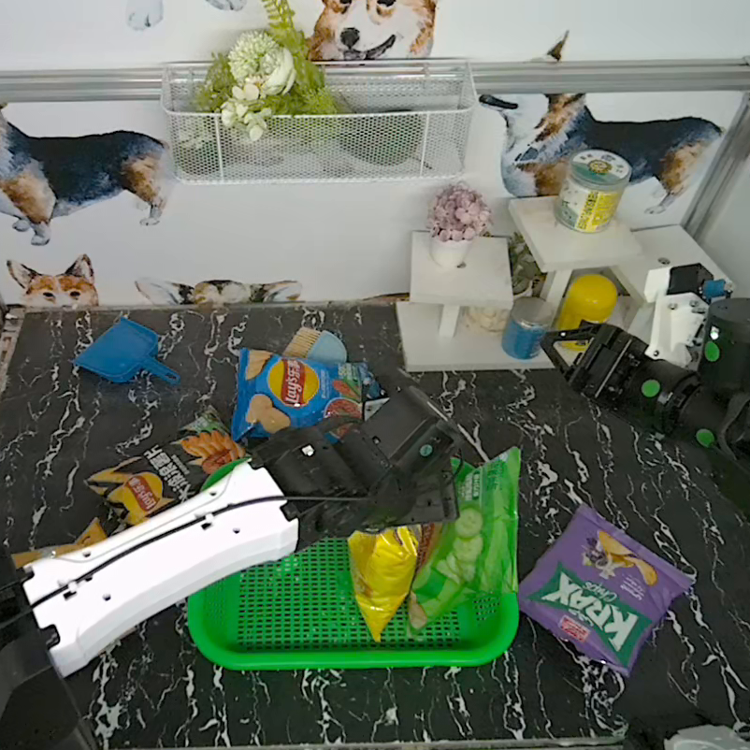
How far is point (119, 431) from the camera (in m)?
1.084
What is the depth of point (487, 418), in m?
1.084
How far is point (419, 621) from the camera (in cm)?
85.4
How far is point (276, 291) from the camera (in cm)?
125.8
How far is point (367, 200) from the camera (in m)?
1.110
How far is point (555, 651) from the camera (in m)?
0.859
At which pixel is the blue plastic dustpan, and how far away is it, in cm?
(128, 350), 119.7 cm
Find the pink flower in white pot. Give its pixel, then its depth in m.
(456, 213), 0.998 m
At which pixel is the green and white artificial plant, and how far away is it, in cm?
(267, 73), 79.2 cm
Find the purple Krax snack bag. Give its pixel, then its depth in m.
(603, 591), 0.872 m
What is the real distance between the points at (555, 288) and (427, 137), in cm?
36.3
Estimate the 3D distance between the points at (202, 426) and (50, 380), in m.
0.313
